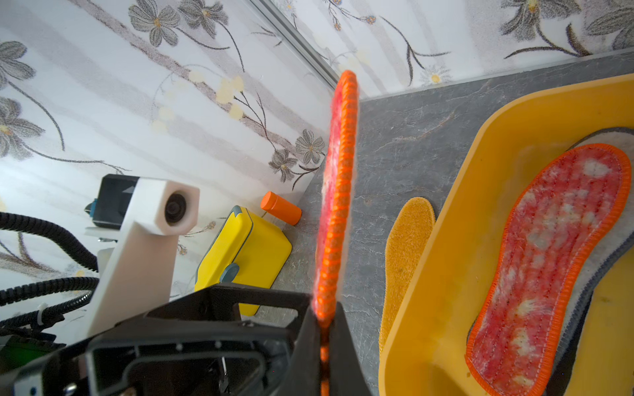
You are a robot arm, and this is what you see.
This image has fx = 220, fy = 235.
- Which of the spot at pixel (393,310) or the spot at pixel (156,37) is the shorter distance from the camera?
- The spot at pixel (393,310).
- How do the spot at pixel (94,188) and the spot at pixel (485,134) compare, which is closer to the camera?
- The spot at pixel (485,134).
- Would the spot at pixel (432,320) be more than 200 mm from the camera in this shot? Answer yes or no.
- Yes.
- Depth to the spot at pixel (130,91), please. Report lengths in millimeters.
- ~521 mm.
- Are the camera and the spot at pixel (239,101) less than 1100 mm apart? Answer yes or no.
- Yes.
